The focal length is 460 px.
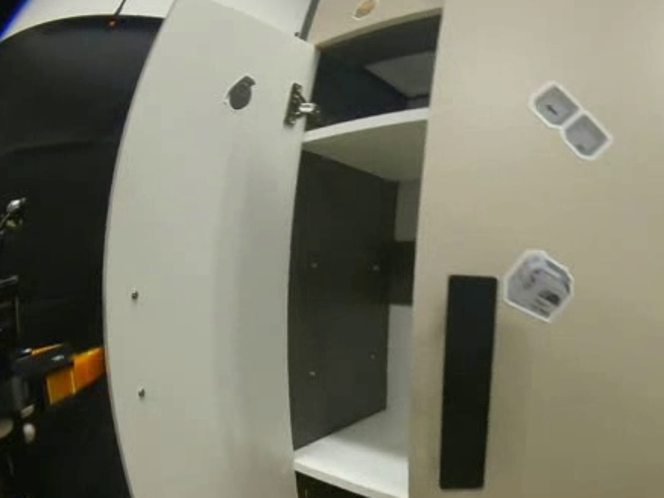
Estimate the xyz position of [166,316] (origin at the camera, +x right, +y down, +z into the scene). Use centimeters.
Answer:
(-18.7, 6.6, 48.0)

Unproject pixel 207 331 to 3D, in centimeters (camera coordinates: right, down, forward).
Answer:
(-14.2, 9.2, 49.3)

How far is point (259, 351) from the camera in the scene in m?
0.522

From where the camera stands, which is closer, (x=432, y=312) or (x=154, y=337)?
(x=432, y=312)

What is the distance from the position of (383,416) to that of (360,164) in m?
0.425

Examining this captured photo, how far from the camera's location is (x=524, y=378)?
263 mm

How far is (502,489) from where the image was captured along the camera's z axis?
252mm

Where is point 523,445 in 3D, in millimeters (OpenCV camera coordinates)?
(124, 144, 256)

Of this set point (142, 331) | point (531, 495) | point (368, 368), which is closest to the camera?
point (531, 495)

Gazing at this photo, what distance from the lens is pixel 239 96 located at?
534mm

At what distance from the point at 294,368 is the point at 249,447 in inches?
4.92

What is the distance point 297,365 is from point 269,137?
1.079 ft

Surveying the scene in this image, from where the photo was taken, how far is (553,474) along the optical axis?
9.78 inches

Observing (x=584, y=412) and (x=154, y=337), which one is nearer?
(x=584, y=412)

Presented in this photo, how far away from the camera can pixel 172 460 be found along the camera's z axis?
1.428ft

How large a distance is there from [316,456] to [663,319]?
448 millimetres

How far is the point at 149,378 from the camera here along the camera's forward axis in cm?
44.7

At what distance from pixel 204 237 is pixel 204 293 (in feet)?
0.234

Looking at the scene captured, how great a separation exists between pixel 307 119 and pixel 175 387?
39.8 centimetres

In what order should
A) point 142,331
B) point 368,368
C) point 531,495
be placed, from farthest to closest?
point 368,368 > point 142,331 > point 531,495

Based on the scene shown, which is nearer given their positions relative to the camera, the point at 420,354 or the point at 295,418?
the point at 420,354

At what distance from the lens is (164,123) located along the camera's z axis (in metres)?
0.516

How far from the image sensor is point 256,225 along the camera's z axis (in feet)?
1.748
